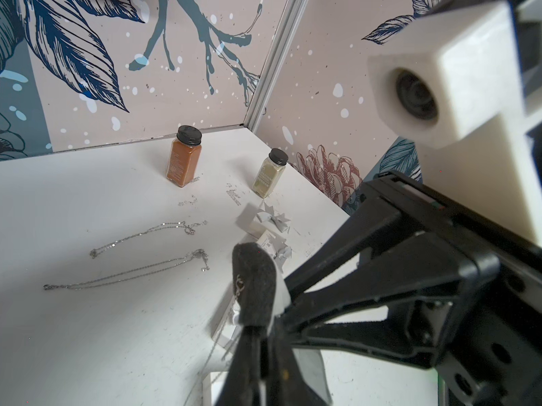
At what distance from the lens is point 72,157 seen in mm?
384

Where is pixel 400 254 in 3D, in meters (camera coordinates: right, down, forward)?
(0.053, 0.020, 0.098)

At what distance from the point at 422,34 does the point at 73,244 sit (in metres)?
0.393

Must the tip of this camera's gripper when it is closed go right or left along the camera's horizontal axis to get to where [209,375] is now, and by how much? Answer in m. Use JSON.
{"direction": "left", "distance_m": 0.066}

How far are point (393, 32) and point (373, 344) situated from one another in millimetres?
659

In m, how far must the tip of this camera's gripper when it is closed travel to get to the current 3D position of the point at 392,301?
0.053

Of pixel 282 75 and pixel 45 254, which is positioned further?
pixel 282 75

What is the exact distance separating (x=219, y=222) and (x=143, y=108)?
12.01 inches

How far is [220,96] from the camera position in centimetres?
65.9

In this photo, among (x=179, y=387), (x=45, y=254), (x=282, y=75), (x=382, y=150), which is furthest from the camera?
(x=282, y=75)

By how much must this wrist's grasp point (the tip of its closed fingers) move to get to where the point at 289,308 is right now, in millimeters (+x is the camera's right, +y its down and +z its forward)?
(13, -3, 10)

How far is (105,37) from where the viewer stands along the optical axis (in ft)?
1.208

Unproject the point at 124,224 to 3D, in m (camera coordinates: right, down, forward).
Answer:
(-0.228, 0.031, 0.344)

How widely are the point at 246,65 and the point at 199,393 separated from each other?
27.86 inches

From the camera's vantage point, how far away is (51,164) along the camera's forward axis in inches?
14.06

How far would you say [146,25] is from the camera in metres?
0.406

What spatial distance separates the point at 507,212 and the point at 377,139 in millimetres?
606

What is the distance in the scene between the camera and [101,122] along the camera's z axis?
0.438 metres

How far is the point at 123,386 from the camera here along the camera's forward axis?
0.228 m

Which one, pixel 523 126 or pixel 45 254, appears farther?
pixel 45 254

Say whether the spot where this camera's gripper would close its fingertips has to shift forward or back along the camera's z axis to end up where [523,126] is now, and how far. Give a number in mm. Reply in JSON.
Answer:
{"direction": "back", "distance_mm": 28}

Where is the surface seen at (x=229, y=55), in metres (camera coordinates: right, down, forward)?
(-0.112, -0.366, 0.594)

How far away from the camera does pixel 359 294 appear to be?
0.312ft

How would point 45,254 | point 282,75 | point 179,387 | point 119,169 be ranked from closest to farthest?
1. point 179,387
2. point 45,254
3. point 119,169
4. point 282,75

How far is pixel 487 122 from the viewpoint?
7.2cm

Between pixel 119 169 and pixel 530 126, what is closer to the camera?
pixel 530 126

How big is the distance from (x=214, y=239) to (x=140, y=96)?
13.21 inches
